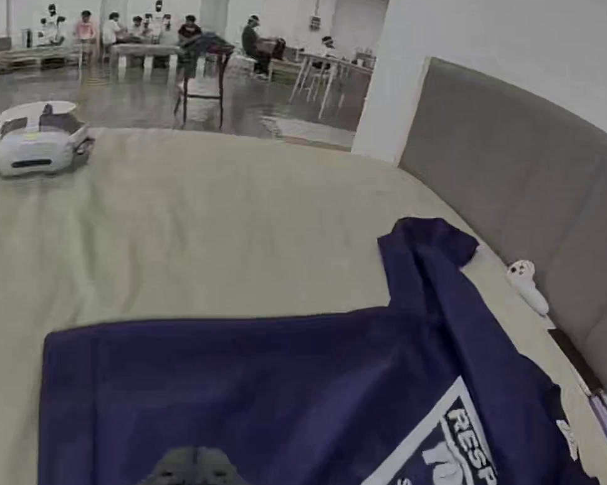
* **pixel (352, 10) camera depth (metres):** 6.582
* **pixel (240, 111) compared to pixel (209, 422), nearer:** pixel (209, 422)
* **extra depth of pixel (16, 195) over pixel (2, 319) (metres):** 0.193
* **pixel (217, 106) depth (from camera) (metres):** 2.927
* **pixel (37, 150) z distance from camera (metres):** 0.502
